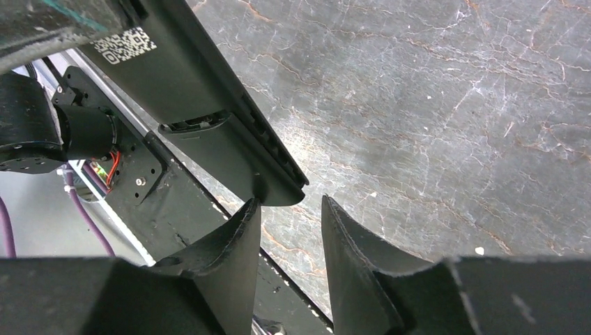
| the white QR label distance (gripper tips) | 96 mm. |
